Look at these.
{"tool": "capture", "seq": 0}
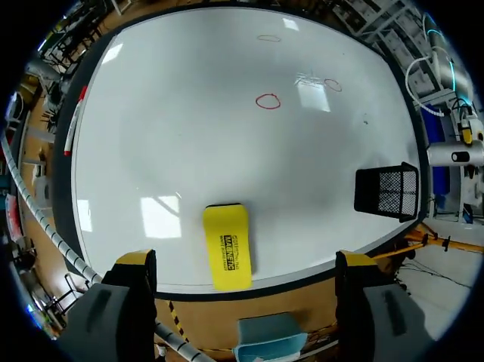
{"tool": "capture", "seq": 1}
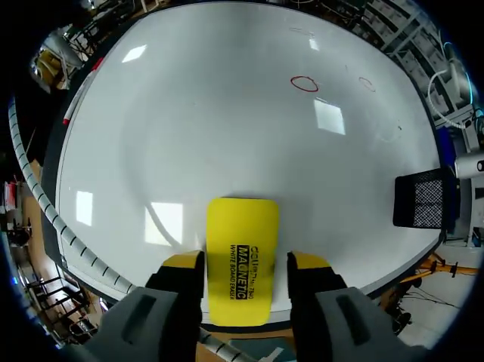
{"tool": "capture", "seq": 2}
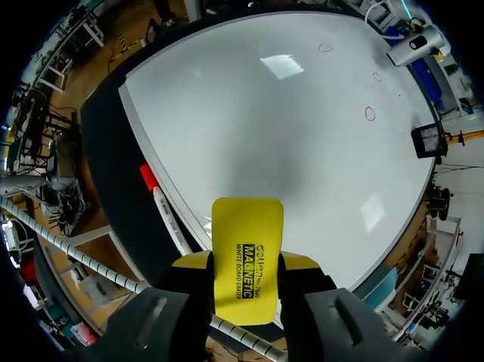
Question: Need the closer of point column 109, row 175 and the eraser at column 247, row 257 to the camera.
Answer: The eraser at column 247, row 257

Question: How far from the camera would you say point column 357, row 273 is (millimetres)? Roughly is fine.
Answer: 206 mm

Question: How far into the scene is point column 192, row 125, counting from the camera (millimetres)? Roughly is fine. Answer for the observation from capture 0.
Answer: 189 mm

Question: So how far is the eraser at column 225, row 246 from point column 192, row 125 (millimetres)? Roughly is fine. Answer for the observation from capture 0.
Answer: 155 mm

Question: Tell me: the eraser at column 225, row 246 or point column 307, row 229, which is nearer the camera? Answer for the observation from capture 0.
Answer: The eraser at column 225, row 246

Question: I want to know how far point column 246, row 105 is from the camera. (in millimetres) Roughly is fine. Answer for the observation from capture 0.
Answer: 199 mm

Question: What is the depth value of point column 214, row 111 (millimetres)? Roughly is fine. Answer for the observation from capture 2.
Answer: 193 mm

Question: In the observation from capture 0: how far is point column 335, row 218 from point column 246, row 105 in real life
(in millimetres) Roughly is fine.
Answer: 213 mm

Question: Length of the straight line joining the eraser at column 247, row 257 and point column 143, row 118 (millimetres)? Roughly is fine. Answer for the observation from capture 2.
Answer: 233 mm

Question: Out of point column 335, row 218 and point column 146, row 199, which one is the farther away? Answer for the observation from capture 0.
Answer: Point column 335, row 218

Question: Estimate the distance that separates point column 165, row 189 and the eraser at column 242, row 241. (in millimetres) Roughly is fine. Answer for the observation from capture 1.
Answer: 79 mm

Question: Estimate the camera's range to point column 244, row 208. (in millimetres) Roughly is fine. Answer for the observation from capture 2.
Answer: 95 mm

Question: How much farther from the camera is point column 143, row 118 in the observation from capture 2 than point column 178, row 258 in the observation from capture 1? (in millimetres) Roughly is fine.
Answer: 106 mm

